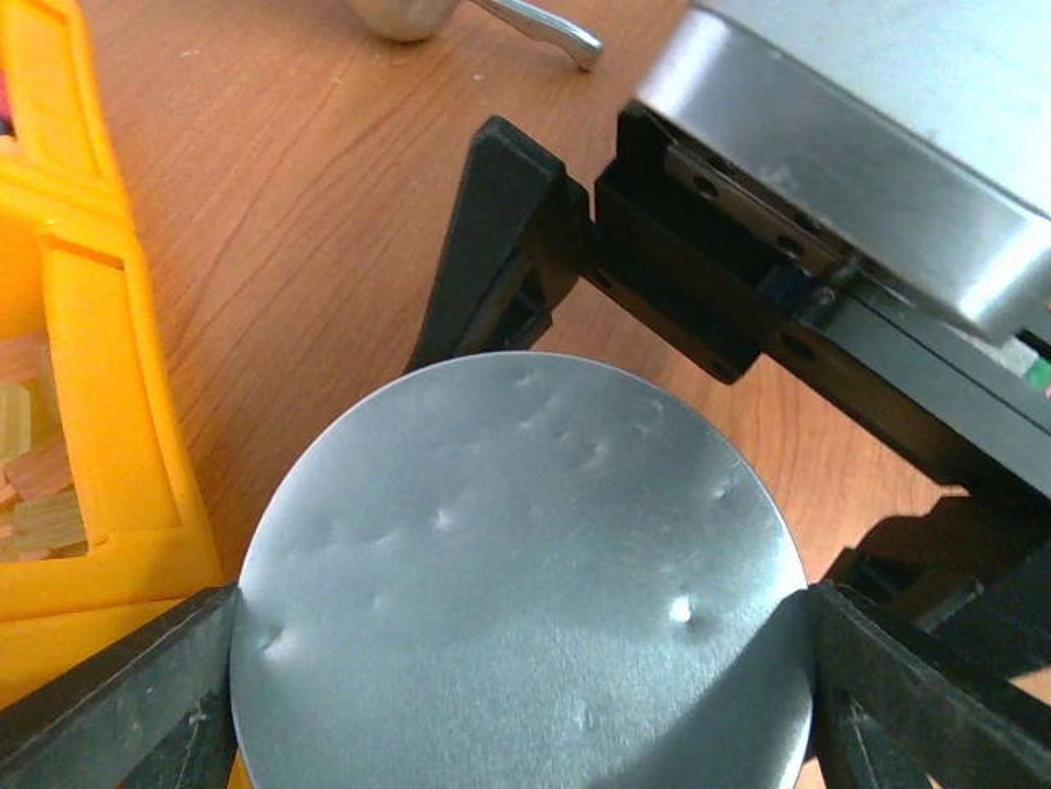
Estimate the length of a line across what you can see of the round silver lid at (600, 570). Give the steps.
Physical size: about 8.1 cm
Endpoints: (242, 570), (800, 570)
Size in the image = 800 - 242 = 558 px
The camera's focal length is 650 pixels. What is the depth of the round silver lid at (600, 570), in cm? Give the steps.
Depth = focal length * physical size / size in the image = 650 * 8.1 / 558 = 9.4 cm
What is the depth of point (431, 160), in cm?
26.9
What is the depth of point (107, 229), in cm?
19.2
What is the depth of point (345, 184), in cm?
25.8
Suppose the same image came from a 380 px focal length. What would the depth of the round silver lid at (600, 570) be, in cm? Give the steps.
Depth = focal length * physical size / size in the image = 380 * 8.1 / 558 = 5.5 cm
